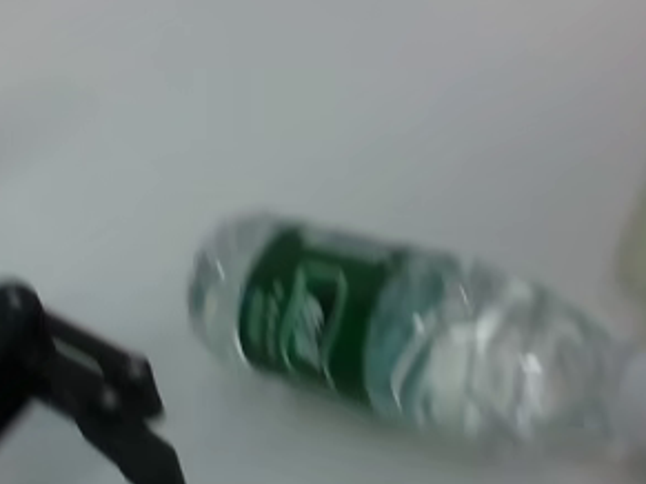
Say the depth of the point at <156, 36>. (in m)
about 0.709 meters
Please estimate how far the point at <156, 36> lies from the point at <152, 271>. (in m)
about 0.182 meters
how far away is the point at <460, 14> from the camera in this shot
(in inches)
about 25.3 inches
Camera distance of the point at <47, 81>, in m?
about 0.707 meters
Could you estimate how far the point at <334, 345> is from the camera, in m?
about 0.446 meters
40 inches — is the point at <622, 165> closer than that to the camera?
yes
